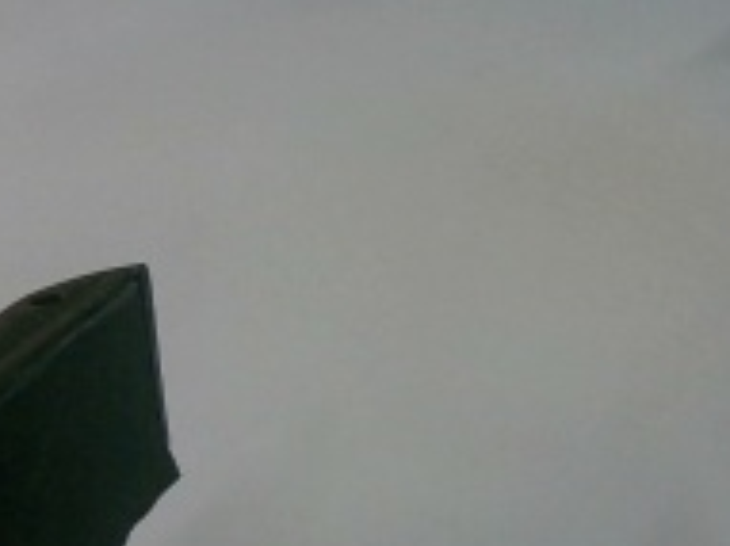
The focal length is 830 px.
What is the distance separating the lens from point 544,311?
234mm

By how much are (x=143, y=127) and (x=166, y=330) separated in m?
0.108

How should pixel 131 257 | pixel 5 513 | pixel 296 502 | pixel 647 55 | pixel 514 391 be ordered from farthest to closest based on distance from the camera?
pixel 647 55, pixel 131 257, pixel 514 391, pixel 296 502, pixel 5 513

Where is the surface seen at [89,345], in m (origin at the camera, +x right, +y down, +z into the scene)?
(-0.025, 0.007, 0.083)

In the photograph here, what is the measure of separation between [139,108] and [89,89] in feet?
0.081

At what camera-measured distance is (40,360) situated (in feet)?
0.252

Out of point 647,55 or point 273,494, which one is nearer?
point 273,494

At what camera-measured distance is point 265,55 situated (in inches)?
14.07

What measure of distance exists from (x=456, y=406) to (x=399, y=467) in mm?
23

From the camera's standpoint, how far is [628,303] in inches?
9.27

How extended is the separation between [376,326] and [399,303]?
0.011 m

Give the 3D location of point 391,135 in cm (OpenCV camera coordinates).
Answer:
(1.1, -5.1, 30.8)

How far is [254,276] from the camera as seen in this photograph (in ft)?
0.817

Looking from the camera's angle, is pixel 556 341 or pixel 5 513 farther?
pixel 556 341

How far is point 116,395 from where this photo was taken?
87 millimetres

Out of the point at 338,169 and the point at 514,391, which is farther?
the point at 338,169

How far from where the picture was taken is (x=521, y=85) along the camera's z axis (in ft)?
1.105

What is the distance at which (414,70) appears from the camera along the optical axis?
1.136 feet

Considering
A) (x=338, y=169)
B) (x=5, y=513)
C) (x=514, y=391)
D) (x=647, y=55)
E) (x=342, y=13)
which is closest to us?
(x=5, y=513)

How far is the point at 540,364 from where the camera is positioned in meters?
0.218

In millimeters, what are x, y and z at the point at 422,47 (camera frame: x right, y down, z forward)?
(26, -99, 363)

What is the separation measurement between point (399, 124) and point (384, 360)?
0.400 feet
